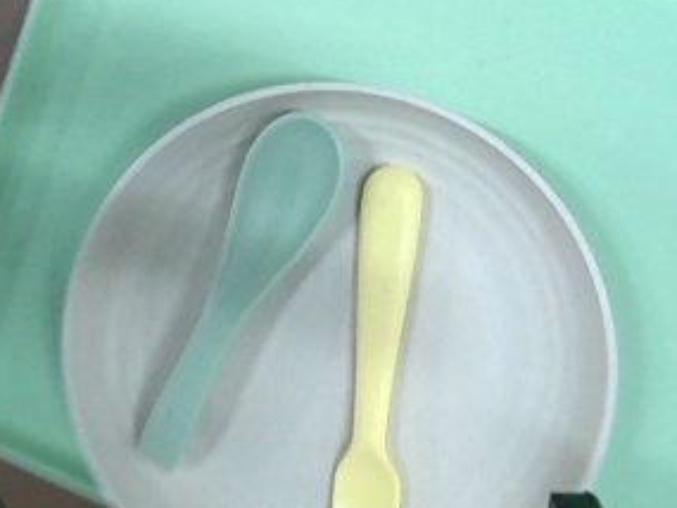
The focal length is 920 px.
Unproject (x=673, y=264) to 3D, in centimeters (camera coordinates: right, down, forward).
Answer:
(12.0, 0.3, 32.9)

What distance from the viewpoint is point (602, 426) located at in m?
0.334

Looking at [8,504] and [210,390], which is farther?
[8,504]

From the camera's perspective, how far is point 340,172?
12.92 inches

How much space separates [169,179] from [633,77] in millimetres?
170

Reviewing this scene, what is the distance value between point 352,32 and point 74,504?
0.221m

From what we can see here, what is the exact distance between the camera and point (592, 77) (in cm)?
32.2

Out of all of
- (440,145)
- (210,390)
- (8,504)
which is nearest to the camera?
(440,145)

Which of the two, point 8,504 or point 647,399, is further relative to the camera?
point 8,504

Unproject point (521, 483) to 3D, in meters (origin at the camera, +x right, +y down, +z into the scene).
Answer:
(0.068, 0.084, 0.347)

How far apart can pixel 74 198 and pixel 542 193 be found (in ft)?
0.584

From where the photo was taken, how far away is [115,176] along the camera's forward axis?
354mm

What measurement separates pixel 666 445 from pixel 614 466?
0.020 metres

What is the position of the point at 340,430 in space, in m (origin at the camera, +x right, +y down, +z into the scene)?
(0.001, 0.066, 0.355)

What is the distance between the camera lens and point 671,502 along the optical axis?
34.2 cm

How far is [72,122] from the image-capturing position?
0.353 m

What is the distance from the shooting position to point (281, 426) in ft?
1.173

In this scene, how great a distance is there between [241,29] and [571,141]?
128 millimetres

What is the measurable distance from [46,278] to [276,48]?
12.9 centimetres

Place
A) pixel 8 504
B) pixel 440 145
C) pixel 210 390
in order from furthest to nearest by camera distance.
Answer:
pixel 8 504, pixel 210 390, pixel 440 145

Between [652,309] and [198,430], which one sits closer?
[652,309]

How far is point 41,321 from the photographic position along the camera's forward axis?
368 mm

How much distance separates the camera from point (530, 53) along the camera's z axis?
32.4 centimetres
